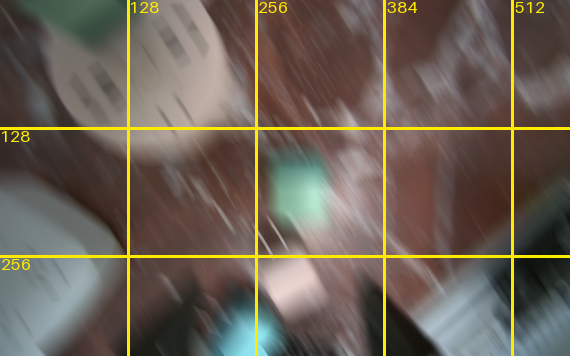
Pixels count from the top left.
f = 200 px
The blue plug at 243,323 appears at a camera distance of 154 millimetres.
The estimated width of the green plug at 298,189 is 41 millimetres.
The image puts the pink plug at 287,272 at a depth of 152 millimetres.
